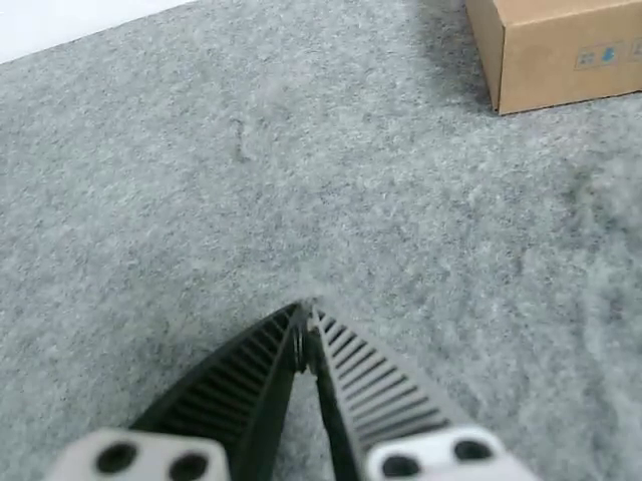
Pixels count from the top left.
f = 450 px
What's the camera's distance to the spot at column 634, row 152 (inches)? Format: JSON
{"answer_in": 8.1}
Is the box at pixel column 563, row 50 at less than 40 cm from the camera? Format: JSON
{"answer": true}
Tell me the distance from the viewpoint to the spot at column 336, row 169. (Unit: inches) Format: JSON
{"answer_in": 9.8}
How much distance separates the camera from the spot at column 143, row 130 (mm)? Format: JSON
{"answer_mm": 318}
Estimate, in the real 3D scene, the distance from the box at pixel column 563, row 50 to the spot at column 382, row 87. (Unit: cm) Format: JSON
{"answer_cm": 10.2}
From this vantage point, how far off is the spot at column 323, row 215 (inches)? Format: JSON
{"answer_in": 9.2}
